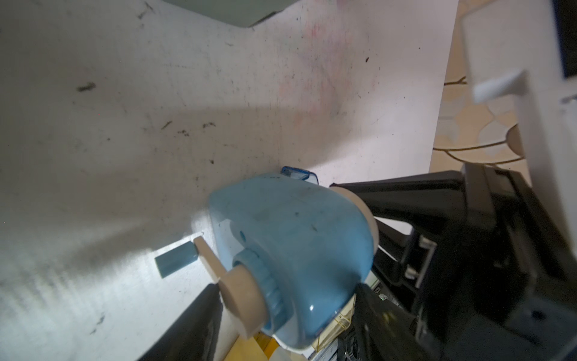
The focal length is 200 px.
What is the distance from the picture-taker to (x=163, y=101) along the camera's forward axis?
99mm

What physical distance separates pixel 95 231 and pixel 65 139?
0.039 metres

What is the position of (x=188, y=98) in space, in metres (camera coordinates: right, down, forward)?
(-0.052, -0.040, 0.106)

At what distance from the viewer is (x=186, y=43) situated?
0.330 feet

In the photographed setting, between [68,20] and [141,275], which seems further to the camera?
[141,275]

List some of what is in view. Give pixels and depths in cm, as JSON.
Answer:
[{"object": "blue pencil sharpener", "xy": [290, 237], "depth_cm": 8.0}]

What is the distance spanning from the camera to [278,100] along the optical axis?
5.70 inches

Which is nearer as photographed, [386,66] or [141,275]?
[141,275]

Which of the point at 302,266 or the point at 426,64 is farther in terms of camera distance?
the point at 426,64

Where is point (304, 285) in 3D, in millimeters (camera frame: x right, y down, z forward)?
(6, 36, 73)

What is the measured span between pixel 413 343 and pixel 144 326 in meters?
0.136

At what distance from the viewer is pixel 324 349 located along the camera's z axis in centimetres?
29.1

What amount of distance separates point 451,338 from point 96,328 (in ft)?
0.570

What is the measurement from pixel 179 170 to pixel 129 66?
49mm

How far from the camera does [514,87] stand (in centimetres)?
8.2

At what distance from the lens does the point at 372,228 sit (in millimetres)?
102

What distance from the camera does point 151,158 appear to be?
0.332 ft

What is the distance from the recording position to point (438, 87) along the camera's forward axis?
37.8 centimetres
